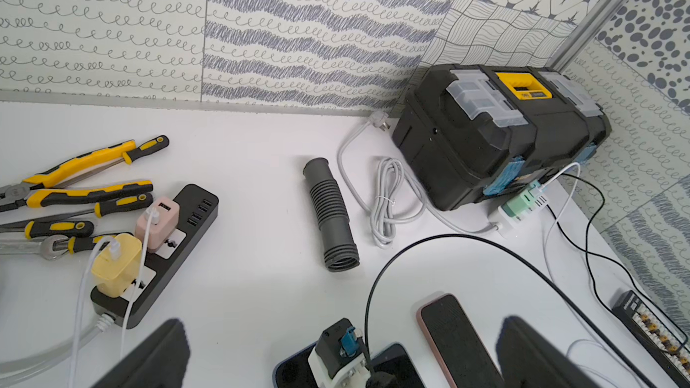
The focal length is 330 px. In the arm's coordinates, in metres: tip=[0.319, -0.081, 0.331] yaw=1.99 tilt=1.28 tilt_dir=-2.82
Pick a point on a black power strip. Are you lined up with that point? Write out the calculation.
Black power strip: pixel (165, 252)
Spot straight below the gripper: below the image
Error right in the image: about -0.117 m
Error up in the image: about 0.160 m
Image right, in the arm's axes = (cos(yaw), sin(yaw)) = (cos(1.99), sin(1.99)) = (-0.407, 0.913)
Image up, in the arm's axes = (-sin(yaw), cos(yaw)) = (-0.913, -0.407)
Move = error right * image right + error up * image up = -0.117 * (-0.407, 0.913) + 0.160 * (-0.913, -0.407) = (-0.098, -0.172) m
Target = tip + move = (0.319, -0.081) + (-0.098, -0.172) = (0.221, -0.253) m
Length of the move = sqrt((-0.098)^2 + (-0.172)^2) = 0.198 m
Lined up (within 0.02 m)? 0.198 >= 0.02, so no
